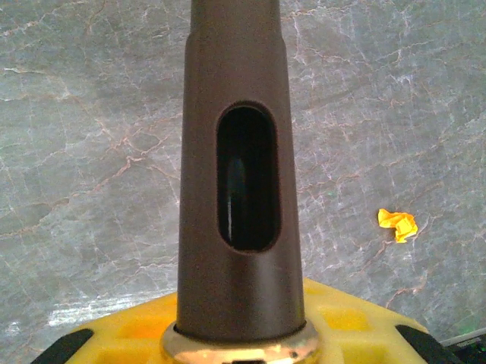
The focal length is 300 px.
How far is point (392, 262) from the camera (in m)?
0.350
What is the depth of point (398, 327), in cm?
6.1
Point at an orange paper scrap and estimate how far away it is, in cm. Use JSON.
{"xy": [398, 224], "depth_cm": 32.7}
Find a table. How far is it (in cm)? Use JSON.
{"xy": [83, 152], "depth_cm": 23.1}
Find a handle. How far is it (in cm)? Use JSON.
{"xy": [235, 190], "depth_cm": 6.4}
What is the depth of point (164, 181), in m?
0.253
